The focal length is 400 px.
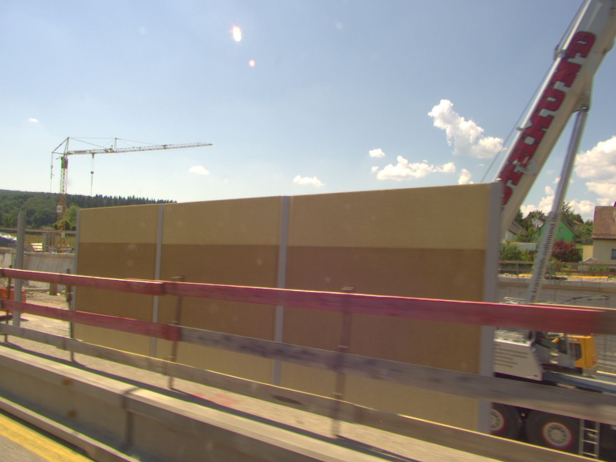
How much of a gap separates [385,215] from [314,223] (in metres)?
1.85

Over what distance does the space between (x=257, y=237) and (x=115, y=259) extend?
6.59 metres

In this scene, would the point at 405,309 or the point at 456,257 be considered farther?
the point at 405,309

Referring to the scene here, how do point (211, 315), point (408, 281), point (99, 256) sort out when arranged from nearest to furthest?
point (408, 281), point (211, 315), point (99, 256)

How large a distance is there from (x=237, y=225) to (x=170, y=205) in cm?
295

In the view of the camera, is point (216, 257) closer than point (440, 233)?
No

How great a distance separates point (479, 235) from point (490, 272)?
714mm

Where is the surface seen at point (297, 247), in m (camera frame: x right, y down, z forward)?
(-0.25, 0.39, 10.13)

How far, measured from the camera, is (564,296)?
24.9 meters

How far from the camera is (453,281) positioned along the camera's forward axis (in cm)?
801

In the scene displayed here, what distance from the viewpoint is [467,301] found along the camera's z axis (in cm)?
782

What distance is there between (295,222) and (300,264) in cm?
105

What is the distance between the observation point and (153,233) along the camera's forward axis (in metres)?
13.3

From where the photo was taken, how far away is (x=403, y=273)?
856cm

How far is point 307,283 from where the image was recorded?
9.88 metres

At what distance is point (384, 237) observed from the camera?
887 cm

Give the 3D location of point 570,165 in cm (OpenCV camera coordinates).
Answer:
(767, -183, 1168)

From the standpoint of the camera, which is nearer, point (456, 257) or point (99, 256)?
point (456, 257)

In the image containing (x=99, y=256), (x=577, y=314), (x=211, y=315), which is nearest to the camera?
(x=211, y=315)

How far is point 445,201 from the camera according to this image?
8.17 meters

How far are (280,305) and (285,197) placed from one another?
2684 mm

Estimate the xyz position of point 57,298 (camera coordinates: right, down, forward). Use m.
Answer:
(-26.70, 6.94, 43.18)

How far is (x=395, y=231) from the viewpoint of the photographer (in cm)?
872
